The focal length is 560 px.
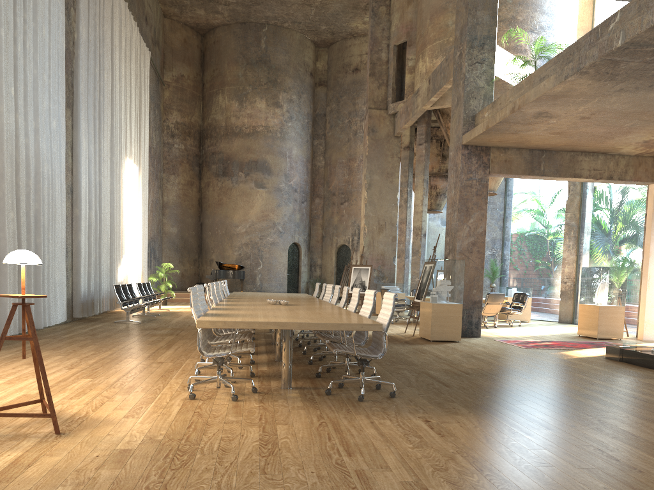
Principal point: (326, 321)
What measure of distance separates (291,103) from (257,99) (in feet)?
5.00

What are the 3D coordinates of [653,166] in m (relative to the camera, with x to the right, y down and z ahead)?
(6.79, -3.22, 11.68)

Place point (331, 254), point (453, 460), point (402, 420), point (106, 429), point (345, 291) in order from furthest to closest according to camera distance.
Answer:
point (331, 254) → point (345, 291) → point (402, 420) → point (106, 429) → point (453, 460)

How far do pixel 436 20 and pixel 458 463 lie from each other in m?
14.4

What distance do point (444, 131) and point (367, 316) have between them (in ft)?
37.7

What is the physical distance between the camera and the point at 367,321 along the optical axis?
509 centimetres

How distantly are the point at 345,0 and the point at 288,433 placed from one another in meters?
21.4

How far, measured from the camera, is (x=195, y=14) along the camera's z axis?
22744mm

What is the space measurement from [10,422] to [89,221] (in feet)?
31.6

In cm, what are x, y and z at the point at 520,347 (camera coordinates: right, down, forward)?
(346, 48, 1004)

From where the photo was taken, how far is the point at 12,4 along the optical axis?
8.61 meters

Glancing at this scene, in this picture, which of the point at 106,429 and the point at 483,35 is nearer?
the point at 106,429

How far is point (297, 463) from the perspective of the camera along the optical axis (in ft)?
11.4

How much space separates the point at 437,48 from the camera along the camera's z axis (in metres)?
14.7

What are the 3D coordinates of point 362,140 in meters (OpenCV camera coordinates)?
(1.54, -7.86, 24.46)

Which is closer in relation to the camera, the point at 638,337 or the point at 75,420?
the point at 75,420

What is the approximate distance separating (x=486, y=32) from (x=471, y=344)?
244 inches

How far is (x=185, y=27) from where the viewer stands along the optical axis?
77.8 ft

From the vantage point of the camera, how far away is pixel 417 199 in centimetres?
1739

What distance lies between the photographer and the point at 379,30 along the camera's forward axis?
17679mm

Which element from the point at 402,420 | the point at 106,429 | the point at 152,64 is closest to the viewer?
the point at 106,429

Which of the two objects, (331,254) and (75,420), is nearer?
(75,420)

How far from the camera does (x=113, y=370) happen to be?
649 cm
